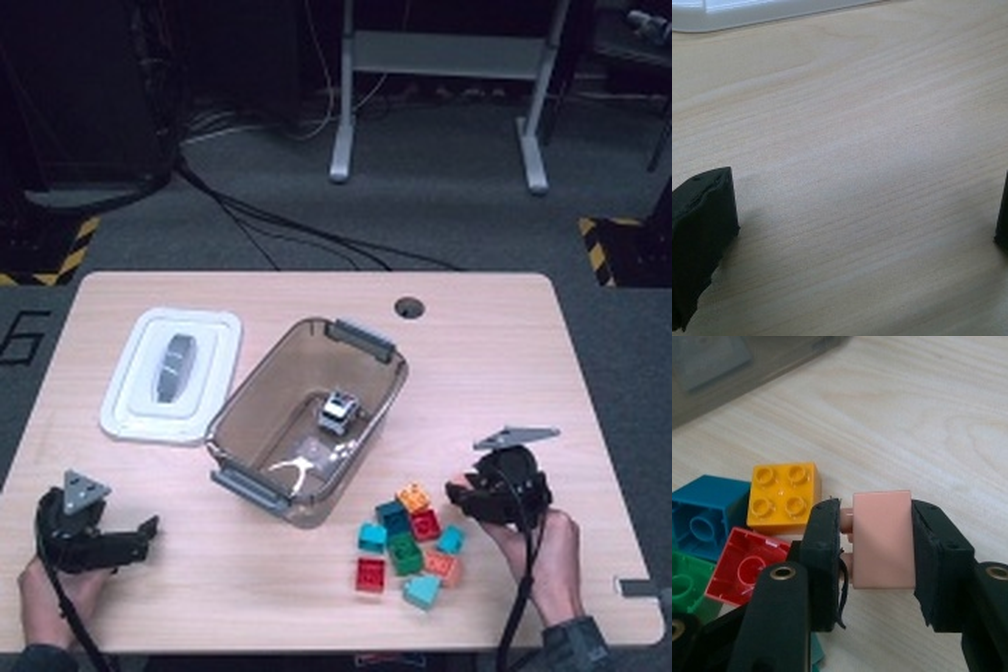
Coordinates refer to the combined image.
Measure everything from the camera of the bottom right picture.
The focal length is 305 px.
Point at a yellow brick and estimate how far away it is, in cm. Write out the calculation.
Pixel: (783, 497)
Endpoints: (783, 464), (783, 532)
Size in pixels = 532 - 464 = 68 px
Physical size ≈ 3.4 cm
Depth = focal length · physical size / size in pixels = 305 · 3.4 / 68 = 15.2 cm
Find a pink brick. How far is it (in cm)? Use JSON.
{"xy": [884, 539], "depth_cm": 9.5}
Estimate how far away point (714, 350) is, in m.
0.211
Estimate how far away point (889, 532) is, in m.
0.096
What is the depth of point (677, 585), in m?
0.140
